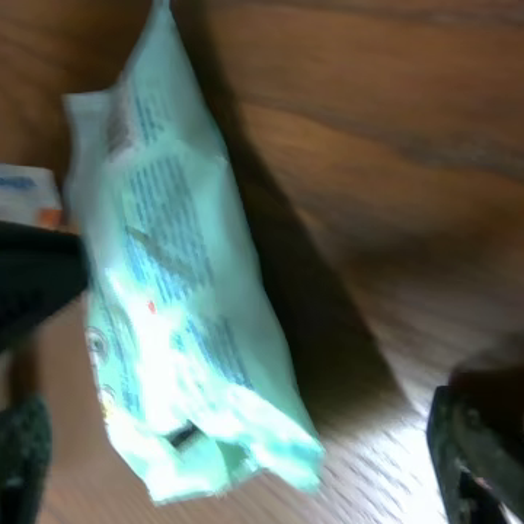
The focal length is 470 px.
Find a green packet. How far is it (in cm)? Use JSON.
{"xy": [207, 421], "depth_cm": 11.1}
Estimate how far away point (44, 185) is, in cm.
20.9
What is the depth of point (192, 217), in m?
0.12
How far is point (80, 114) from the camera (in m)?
0.16
